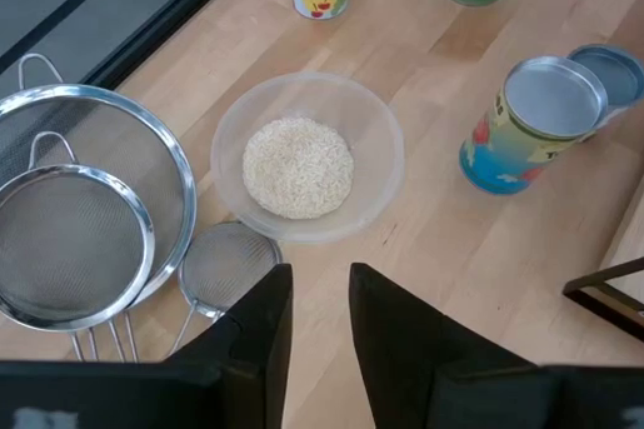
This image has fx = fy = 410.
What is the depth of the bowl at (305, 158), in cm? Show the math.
Physical size ≈ 15.6 cm
Opposite edges: (210, 157), (403, 157)
Size in the image = 403 - 210 = 193 px
Distance from the camera = focal length × physical size / size in the image = 410 × 15.6 / 193 = 33.1 cm
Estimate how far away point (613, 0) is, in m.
0.433
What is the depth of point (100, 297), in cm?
30.6
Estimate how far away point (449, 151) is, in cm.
37.7
